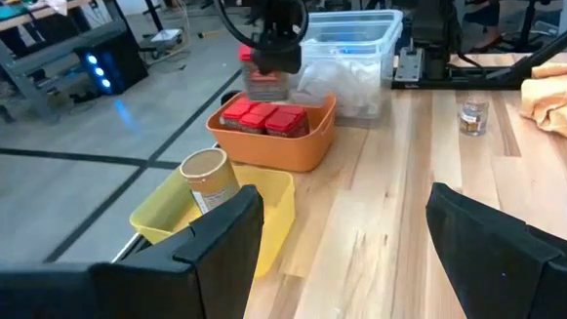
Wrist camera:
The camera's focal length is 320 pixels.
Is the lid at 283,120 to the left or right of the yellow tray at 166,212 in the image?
Right.
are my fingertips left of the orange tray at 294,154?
No.
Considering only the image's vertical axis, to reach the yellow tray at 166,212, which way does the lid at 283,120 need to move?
Down.
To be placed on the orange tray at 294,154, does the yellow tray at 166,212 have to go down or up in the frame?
Up.
